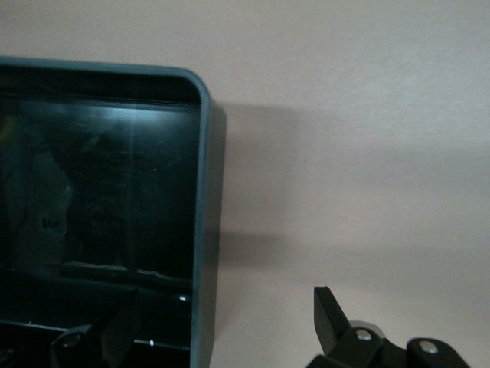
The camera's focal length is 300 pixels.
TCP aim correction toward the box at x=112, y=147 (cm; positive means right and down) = [-9.6, -8.1]
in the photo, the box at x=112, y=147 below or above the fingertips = above
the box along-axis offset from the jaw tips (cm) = 8.3
